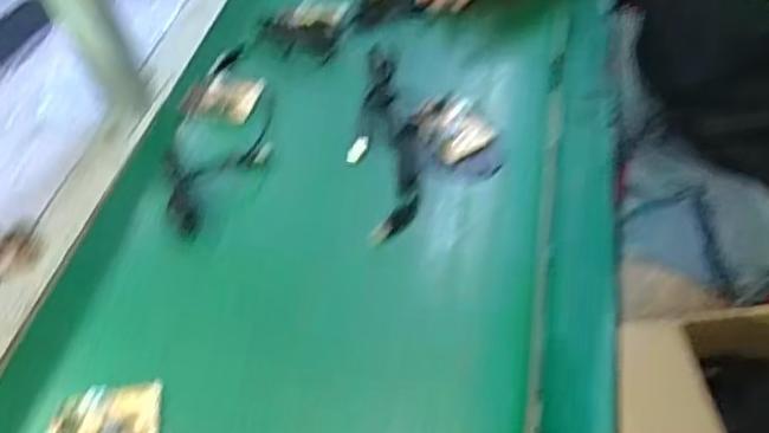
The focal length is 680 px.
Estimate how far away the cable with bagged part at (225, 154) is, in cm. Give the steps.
Opposite edges: (243, 46), (185, 239)
True span ≈ 20.0 cm
Span in pixels = sqrt((243 - 185)^2 + (239 - 46)^2) = 202 px
Depth = focal length * true span / span in pixels = 680 * 20.0 / 202 = 67.3 cm
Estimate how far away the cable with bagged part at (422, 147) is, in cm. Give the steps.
Opposite edges: (377, 45), (377, 245)
True span ≈ 19.4 cm
Span in pixels = 245 - 45 = 200 px
Depth = focal length * true span / span in pixels = 680 * 19.4 / 200 = 66.0 cm
